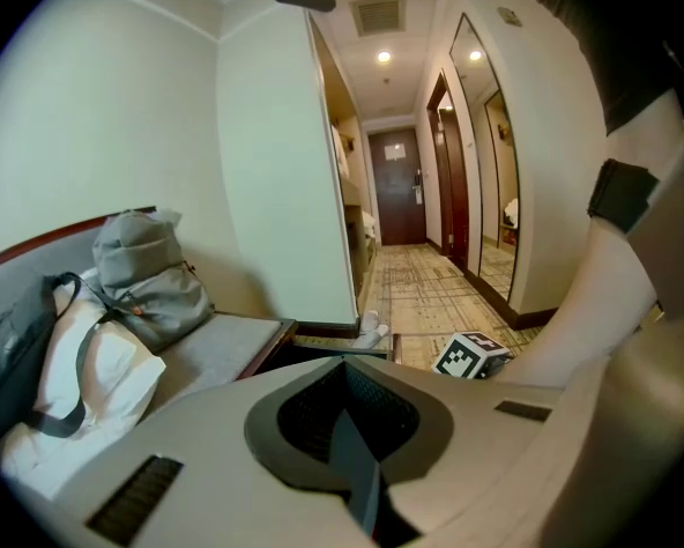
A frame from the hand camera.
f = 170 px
What's the camera depth reading for the surface at (376, 169) in m? Reply in plain English. It's 2.70 m away.
Farther one, the surface at (370, 142) or the surface at (459, 131)? Reply in plain English. The surface at (370, 142) is the more distant one.
Give me the range from the camera to the surface at (425, 235). In m, please. Reply in plain English. Its depth is about 2.90 m.
what depth is the surface at (411, 125) at
In m, please. Reply in plain English. Roughly 2.26 m from the viewpoint.
Which of the surface at (396, 313) and the surface at (232, 330) is at the greater distance from the camera? Reply in plain English. The surface at (396, 313) is further.
